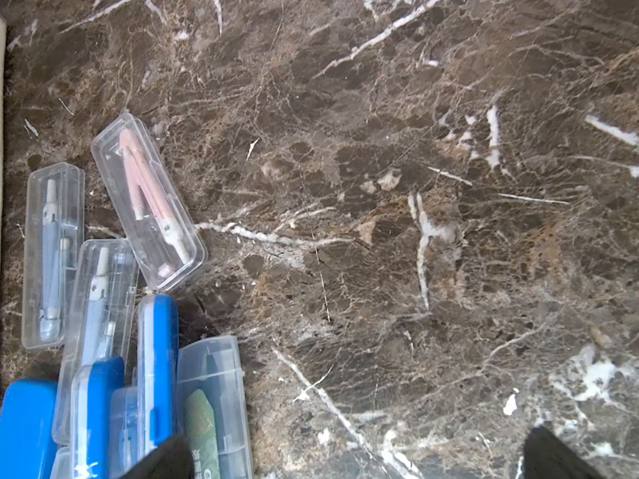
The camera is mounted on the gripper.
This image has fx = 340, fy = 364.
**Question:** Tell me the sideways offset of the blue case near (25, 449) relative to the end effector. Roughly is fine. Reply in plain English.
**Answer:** To be in line with the blue case near (25, 449), the fingertips should slide 0.24 metres left.

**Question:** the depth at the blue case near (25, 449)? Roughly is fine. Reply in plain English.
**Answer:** The estimated depth of the blue case near (25, 449) from the camera is 0.25 metres.

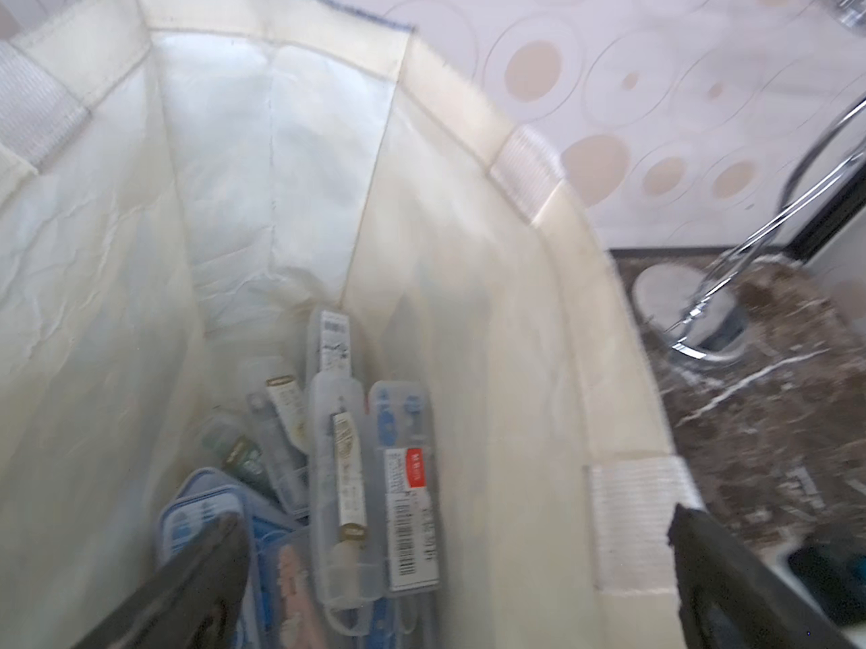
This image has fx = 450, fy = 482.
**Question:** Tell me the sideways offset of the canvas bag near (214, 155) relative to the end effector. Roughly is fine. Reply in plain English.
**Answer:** To be in line with the canvas bag near (214, 155), the fingertips should slide 0.15 metres left.

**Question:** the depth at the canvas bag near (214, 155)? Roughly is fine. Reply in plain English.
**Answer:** The estimated depth of the canvas bag near (214, 155) from the camera is 0.29 metres.

